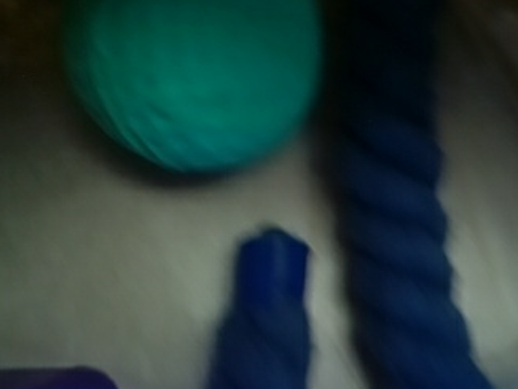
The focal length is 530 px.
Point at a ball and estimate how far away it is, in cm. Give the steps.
Location: (190, 21)
Edges: (62, 39), (319, 39)
Size in pixels = 319 - 62 = 257 px
Real size ≈ 3.8 cm
Distance = focal length × real size / size in pixels = 530 × 3.8 / 257 = 7.8 cm
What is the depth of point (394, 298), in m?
0.08
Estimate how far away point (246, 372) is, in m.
0.07
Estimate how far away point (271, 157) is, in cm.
8.8
